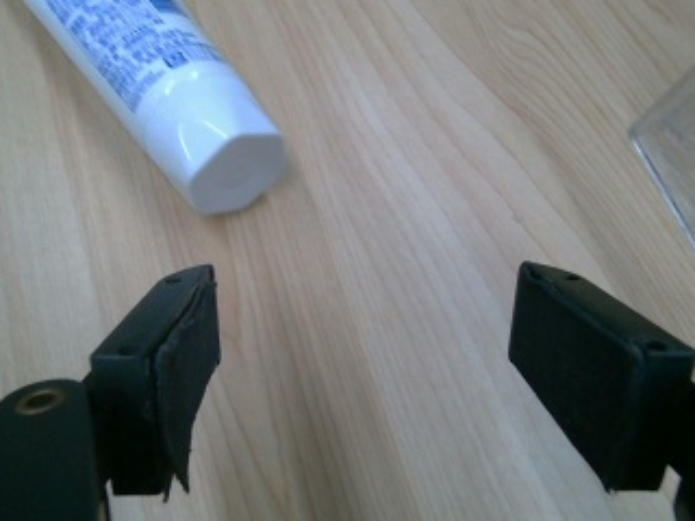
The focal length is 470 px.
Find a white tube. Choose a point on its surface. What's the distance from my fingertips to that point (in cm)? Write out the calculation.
Where the fingertips would meet: pixel (362, 287), depth ~ 11.2 cm
White tube: pixel (135, 44), depth ~ 14.8 cm
Forward = object depth - fingertip depth = 14.8 - 11.2 = 3.6 cm
Right of the fingertips ~ -6.8 cm
Down from the fingertips ~ -7.4 cm
Distance = sqrt(forward**2 + right**2 + down**2) = sqrt(3.6**2 + (-6.8)**2 + (-7.4)**2) = 10.7 cm
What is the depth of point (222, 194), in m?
0.15
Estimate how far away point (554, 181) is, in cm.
18.4
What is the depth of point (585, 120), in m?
0.20
